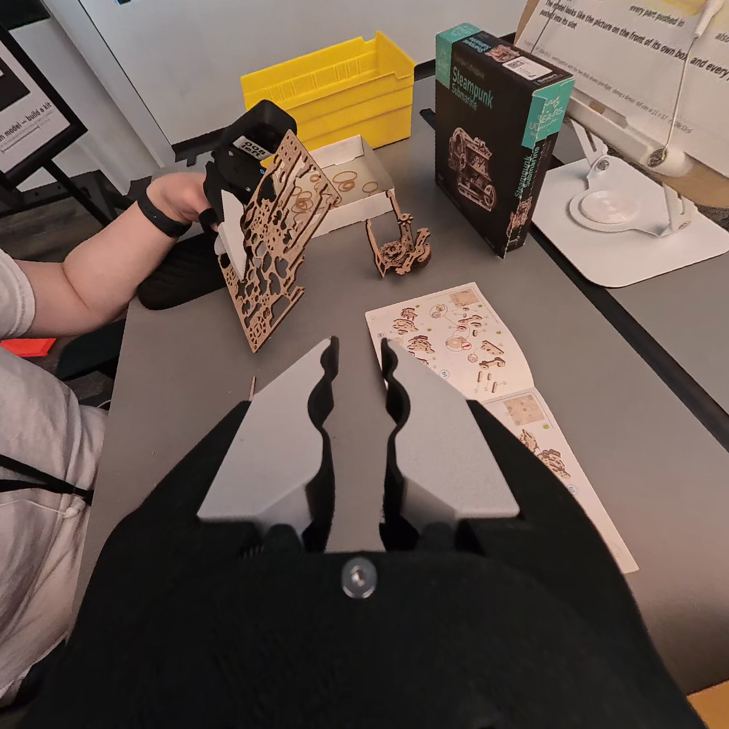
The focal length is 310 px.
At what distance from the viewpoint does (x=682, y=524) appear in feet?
0.762

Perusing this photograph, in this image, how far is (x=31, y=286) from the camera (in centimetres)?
39.4

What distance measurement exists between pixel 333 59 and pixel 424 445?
80.2 centimetres

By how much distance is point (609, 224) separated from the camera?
14.85 inches

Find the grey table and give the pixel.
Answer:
(347,300)

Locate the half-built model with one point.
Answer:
(398,244)

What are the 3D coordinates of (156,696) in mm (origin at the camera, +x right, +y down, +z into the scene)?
(-27, 42, 39)

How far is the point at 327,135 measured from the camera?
526mm

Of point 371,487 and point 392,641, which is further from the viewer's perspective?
point 371,487

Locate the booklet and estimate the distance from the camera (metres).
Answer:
(465, 355), 0.316 metres

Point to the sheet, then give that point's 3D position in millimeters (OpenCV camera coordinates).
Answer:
[276,236], at (-94, -136, 326)

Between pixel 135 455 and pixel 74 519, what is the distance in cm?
10.8

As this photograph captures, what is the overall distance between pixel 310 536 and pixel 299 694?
0.258 metres

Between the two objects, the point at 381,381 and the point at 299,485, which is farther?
the point at 381,381

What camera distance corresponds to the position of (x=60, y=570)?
33.4 centimetres

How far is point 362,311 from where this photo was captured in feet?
1.268

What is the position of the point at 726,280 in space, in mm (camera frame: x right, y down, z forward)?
(384, -89, 324)

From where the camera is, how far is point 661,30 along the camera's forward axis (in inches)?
9.15

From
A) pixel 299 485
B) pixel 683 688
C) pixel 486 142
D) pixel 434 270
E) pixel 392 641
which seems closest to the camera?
pixel 392 641

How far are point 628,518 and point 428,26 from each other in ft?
10.626

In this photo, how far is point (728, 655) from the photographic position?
0.643 feet
